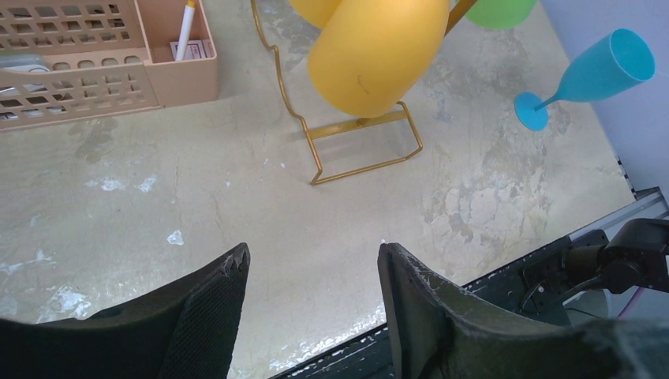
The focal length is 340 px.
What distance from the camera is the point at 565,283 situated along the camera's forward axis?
1.675 feet

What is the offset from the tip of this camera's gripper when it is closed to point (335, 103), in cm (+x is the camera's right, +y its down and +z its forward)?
(0.5, -9.4, 11.2)

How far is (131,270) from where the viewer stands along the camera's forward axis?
1.170 feet

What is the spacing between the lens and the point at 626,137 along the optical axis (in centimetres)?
66.5

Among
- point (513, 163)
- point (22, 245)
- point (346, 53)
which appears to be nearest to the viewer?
point (346, 53)

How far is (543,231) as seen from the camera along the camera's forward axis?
1.780 ft

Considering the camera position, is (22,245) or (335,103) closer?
(335,103)

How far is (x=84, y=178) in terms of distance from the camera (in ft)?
1.191

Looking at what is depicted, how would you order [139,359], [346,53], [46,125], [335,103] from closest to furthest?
1. [139,359]
2. [346,53]
3. [335,103]
4. [46,125]

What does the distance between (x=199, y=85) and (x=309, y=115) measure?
5.67 inches

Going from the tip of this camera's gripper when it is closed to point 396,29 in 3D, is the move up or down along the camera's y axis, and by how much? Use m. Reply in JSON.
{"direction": "up", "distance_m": 0.124}

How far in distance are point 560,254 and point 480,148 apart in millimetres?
204

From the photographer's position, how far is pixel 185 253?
1.235 ft

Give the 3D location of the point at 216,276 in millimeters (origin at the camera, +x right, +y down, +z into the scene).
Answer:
(-39, 26, 106)

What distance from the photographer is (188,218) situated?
1.267 feet

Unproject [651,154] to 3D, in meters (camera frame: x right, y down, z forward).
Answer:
(0.594, -0.073, 0.639)

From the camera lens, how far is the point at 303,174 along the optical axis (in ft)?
1.450

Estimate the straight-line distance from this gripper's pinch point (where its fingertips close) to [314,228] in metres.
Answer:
0.282

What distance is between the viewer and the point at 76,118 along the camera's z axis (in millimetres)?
371

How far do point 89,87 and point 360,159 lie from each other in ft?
1.037

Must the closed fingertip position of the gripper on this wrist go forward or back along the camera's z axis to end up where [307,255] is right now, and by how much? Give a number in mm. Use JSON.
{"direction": "forward", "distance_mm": 270}

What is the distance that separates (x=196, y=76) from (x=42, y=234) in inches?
8.84

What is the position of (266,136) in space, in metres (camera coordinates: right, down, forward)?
(-0.095, -0.073, 0.439)

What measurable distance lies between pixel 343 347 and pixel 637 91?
0.706 metres

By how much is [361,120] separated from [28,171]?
0.367m

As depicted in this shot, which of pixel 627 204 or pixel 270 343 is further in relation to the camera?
pixel 627 204

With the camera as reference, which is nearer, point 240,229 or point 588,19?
point 240,229
